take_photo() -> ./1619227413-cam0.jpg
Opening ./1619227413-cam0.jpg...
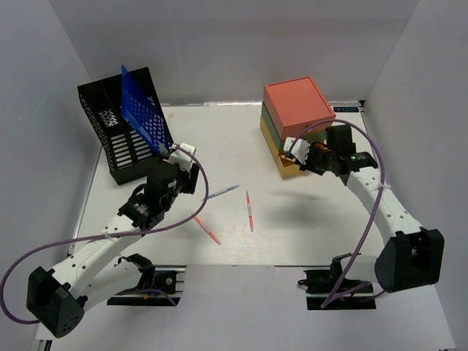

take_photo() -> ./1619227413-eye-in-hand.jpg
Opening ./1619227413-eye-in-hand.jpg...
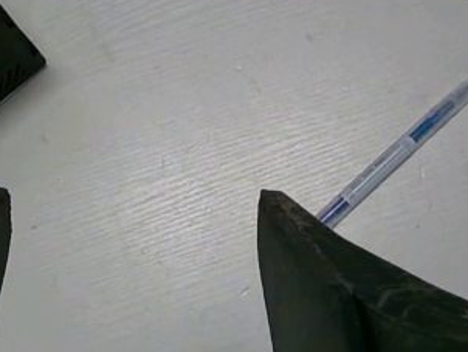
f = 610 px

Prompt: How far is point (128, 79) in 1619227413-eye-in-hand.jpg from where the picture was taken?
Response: 0.358 metres

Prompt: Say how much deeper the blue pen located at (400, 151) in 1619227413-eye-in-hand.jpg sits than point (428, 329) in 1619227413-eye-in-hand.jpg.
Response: 0.270 metres

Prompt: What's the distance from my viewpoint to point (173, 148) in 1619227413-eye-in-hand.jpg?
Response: 0.347 metres

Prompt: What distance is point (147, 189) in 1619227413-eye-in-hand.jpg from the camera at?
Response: 0.342 metres

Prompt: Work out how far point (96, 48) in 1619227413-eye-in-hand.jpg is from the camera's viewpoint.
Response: 0.364 metres

